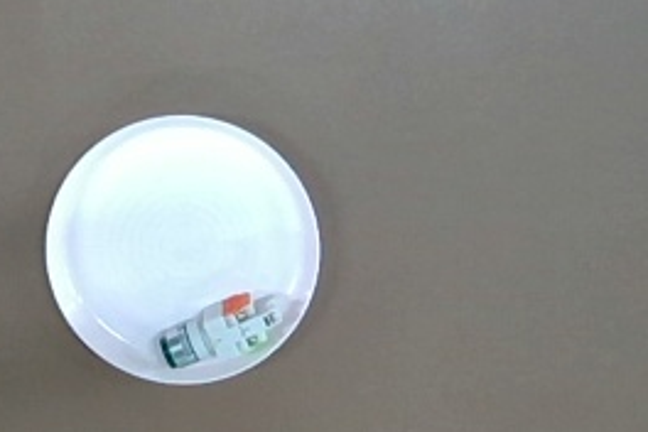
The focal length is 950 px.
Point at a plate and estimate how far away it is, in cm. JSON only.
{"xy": [182, 214], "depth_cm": 65.1}
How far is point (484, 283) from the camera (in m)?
0.655
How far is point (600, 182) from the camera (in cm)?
64.2
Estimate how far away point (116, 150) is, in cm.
64.1
